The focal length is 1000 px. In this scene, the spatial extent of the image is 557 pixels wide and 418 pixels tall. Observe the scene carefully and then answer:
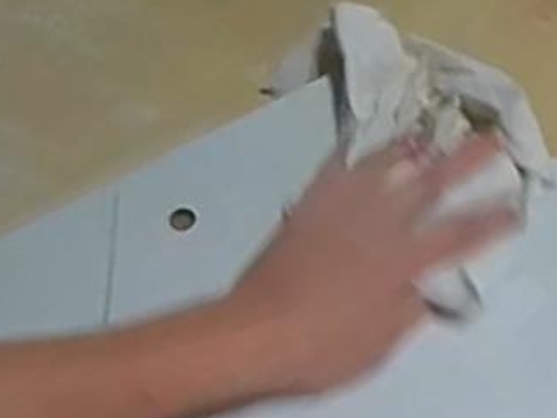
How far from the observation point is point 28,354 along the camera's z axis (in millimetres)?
420

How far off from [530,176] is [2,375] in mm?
276

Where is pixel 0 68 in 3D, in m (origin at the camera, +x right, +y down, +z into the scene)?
(-0.183, -0.092, 0.662)

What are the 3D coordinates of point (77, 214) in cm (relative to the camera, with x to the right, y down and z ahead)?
(-11.4, 0.3, 56.9)

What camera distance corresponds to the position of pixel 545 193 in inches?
20.36

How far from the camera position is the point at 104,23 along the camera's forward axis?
0.679 meters

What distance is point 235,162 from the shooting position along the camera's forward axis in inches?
22.98

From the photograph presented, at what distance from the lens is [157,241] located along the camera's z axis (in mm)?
581

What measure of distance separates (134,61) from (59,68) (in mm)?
49

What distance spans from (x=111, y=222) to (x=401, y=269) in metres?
0.181

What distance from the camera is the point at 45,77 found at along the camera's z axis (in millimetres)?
656

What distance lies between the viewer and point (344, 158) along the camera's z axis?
520 mm

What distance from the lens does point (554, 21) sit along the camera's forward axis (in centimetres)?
67.2

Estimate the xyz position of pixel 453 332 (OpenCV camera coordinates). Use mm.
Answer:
(88, 62, 505)

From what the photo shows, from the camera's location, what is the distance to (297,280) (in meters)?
0.465

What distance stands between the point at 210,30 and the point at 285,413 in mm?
290
